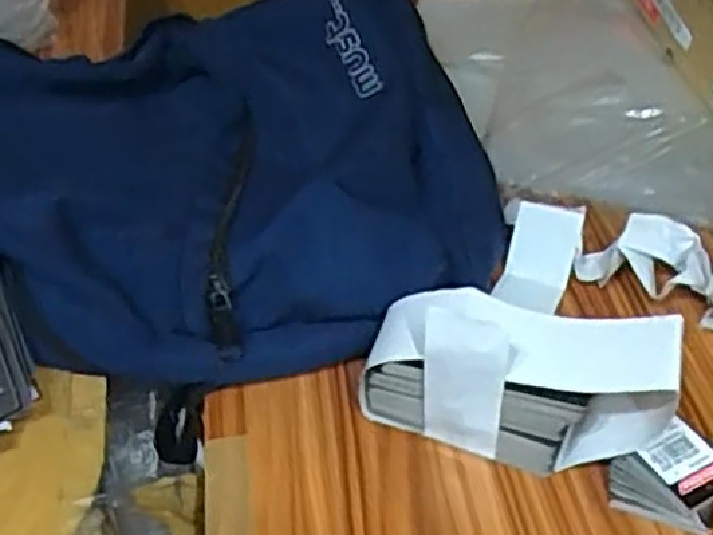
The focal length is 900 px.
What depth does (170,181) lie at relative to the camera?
62.6 centimetres

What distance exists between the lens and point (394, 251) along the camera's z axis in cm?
56.2

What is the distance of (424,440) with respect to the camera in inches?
20.72

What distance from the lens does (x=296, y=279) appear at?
54.0 cm

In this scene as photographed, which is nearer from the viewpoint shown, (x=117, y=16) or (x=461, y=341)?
(x=461, y=341)

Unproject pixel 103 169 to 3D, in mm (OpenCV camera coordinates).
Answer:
(-178, -69, 628)

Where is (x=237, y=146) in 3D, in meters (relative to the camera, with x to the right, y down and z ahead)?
(-0.086, -0.087, 0.654)

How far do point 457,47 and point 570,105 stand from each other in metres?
0.245

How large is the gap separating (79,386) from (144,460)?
0.205ft

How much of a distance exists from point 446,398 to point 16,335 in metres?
0.261

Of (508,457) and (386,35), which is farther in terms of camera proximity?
(386,35)

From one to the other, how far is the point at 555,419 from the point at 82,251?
30.9 centimetres

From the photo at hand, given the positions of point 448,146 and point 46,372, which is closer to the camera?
point 46,372

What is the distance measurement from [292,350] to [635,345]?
0.201 m

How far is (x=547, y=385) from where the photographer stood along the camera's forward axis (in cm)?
46.9

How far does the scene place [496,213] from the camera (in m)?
0.635

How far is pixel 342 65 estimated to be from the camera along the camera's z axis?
66.9 cm

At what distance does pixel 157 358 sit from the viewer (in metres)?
0.534

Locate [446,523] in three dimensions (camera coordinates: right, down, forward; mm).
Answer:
(50, 141, 495)

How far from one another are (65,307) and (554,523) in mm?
309

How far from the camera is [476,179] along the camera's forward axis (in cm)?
63.1

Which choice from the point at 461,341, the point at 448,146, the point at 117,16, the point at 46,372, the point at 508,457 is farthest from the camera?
the point at 117,16

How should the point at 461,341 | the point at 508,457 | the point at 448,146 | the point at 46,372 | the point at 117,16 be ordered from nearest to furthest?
the point at 461,341
the point at 508,457
the point at 46,372
the point at 448,146
the point at 117,16
